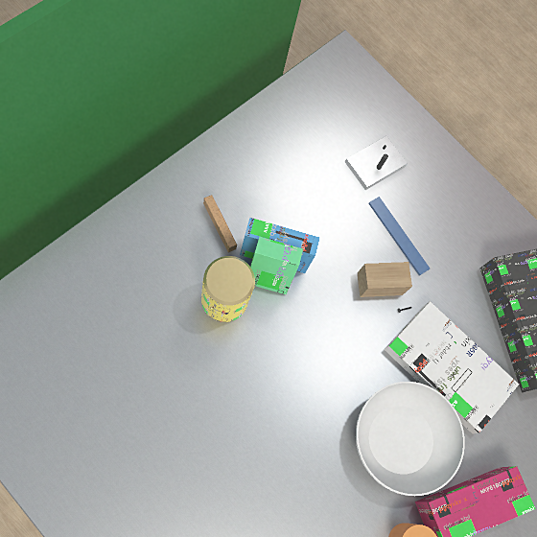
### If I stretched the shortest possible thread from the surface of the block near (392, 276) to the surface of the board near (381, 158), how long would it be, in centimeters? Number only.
15

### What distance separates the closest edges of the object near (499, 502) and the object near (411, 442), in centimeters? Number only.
1

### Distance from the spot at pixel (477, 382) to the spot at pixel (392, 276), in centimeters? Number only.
21

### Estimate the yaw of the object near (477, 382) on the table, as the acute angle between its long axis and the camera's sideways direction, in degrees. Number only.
44

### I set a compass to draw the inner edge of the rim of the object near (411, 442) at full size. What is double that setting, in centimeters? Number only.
16

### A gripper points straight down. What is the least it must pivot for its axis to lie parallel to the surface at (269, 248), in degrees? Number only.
80

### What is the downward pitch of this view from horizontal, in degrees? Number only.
71

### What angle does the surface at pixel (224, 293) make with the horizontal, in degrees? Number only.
0

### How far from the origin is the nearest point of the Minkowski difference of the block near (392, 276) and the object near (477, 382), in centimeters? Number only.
4

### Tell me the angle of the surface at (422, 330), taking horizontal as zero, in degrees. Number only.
0

